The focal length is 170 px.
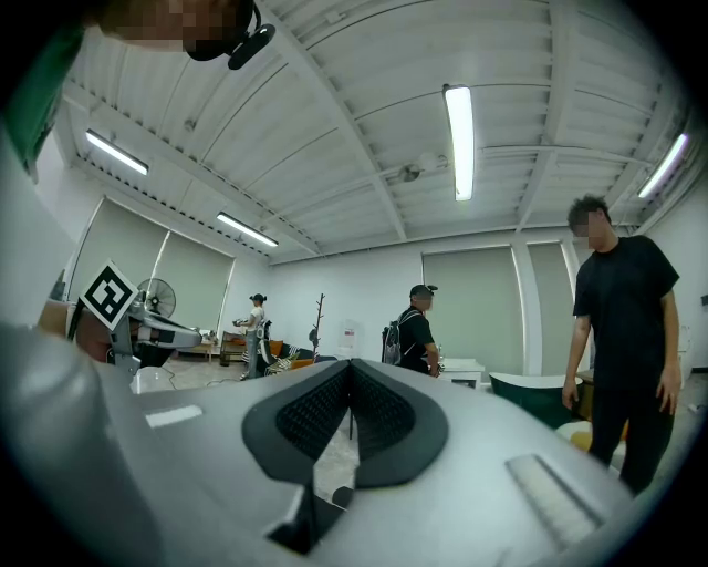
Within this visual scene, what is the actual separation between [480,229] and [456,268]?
721 mm

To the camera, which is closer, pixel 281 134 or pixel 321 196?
pixel 281 134

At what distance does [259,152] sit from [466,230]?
2.992m

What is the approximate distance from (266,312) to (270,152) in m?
3.664

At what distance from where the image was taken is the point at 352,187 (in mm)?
1972

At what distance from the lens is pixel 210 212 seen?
2491 millimetres

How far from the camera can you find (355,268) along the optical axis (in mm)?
3230

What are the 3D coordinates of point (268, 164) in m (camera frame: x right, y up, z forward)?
(-0.949, 1.332, 1.643)

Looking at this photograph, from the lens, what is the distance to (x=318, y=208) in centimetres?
241.7

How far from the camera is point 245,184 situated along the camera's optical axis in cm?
191.6

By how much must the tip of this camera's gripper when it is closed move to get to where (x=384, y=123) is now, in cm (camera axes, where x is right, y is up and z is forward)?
(32.6, 143.6, 106.6)

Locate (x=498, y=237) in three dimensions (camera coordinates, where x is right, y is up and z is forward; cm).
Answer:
(244.9, 65.5, 217.0)

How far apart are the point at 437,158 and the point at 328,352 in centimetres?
322.6

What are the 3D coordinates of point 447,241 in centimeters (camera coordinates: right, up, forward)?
(167.4, 60.4, 257.6)

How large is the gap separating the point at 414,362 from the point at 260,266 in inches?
170.69

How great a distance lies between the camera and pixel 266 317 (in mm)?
3999

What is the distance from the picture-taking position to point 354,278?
3.177 m

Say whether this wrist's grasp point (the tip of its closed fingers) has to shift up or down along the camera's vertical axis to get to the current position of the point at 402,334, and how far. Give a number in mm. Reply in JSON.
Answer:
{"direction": "down", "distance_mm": 458}

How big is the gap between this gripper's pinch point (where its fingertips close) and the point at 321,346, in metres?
3.241

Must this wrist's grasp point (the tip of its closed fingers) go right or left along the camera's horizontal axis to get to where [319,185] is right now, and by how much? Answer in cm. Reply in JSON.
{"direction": "left", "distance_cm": 37.5}

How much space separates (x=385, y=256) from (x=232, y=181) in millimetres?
2717

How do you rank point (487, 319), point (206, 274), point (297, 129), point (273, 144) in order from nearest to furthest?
point (297, 129) < point (273, 144) < point (487, 319) < point (206, 274)

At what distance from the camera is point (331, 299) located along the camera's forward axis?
128.70 inches

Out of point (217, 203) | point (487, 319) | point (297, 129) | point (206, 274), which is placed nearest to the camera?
point (297, 129)

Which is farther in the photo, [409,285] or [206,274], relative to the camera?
[206,274]

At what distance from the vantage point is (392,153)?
4.831ft

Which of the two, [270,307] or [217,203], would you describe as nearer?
[217,203]
